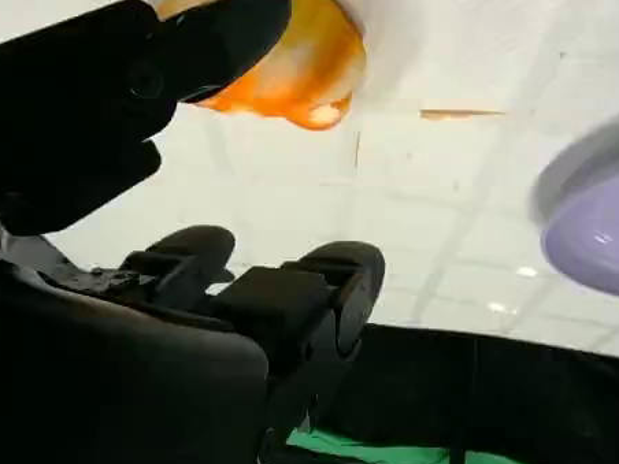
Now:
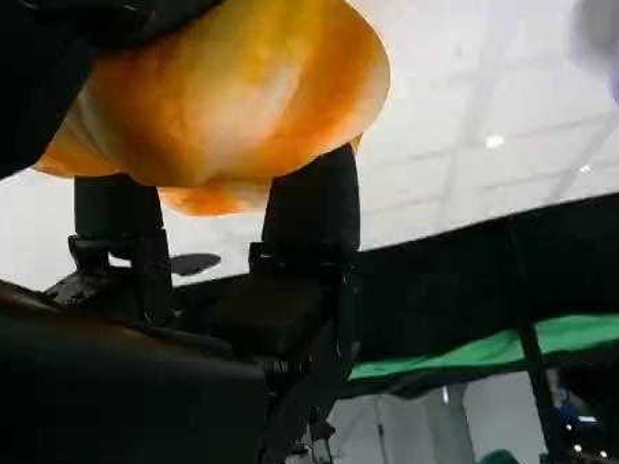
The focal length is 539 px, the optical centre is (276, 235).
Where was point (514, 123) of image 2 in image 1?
[483, 253]
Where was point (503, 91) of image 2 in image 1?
[479, 225]
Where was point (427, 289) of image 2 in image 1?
[386, 385]
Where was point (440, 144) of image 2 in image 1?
[428, 248]
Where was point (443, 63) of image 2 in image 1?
[443, 191]
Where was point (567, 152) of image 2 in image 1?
[519, 293]
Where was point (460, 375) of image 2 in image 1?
out of view
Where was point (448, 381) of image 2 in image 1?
out of view
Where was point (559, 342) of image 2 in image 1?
out of view
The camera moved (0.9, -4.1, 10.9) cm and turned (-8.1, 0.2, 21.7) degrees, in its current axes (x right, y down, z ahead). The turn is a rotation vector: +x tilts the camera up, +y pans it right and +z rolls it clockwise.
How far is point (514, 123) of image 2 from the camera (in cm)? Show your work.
Match in image 1: (483, 253)
Lens distortion: small
Without the rotation = (483, 253) rotated by (8.1, -0.2, -21.7) degrees = (462, 100)
Shift in x = 462 − 514 = -52 px
Pixels from centre = 462 − 276 = 186 px
Depth = (focal length × move right − pixels from centre × move ahead) / shift = (539 × 0.9 − 186 × 10.9) / (-52) = (485.1 − 2027.4) / (-52) = -1542.3 / (-52) = 29.7 cm
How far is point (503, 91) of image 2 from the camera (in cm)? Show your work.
Match in image 1: (479, 225)
Lens distortion: small
Without the rotation = (479, 225) rotated by (8.1, -0.2, -21.7) degrees = (449, 74)
Shift in x = 449 − 503 = -54 px
Pixels from centre = 449 − 276 = 173 px
Depth = (focal length × move right − pixels from centre × move ahead) / shift = (539 × 0.9 − 173 × 10.9) / (-54) = (485.1 − 1885.7) / (-54) = -1400.6 / (-54) = 25.9 cm
